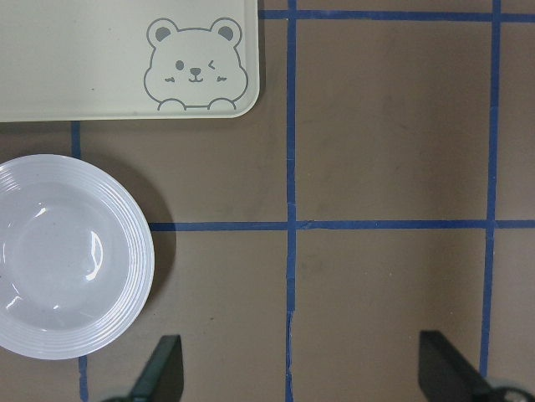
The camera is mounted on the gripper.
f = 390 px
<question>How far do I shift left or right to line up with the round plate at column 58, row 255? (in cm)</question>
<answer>My estimate is 25.7 cm to the left.</answer>
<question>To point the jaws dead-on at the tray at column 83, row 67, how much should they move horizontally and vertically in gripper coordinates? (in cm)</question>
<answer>The gripper should go 22.1 cm to the left and 17.6 cm up.</answer>
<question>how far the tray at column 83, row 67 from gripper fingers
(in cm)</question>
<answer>It's 40.8 cm.</answer>
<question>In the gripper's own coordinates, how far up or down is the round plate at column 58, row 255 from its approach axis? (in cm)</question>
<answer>It's 3.7 cm down.</answer>
